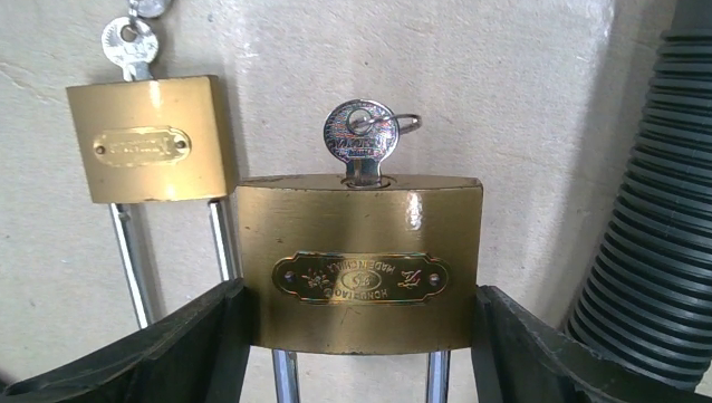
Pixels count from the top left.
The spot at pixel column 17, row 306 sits 9 inches from the camera.
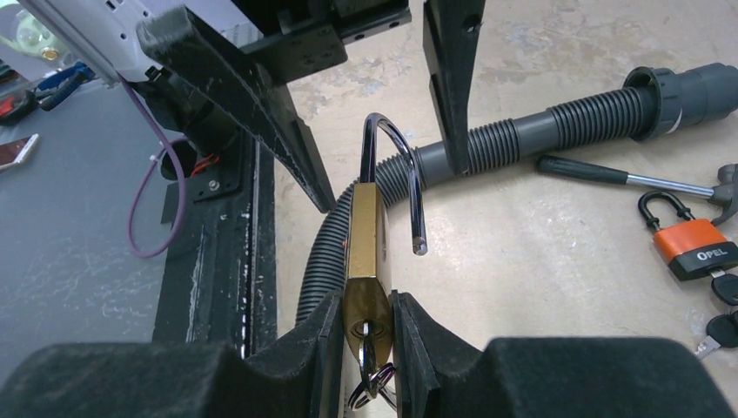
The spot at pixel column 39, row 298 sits 19 inches from the camera.
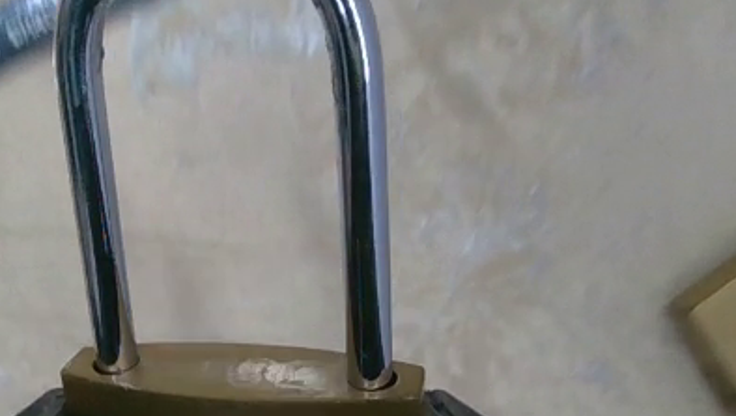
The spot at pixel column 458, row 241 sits 9 inches from the camera.
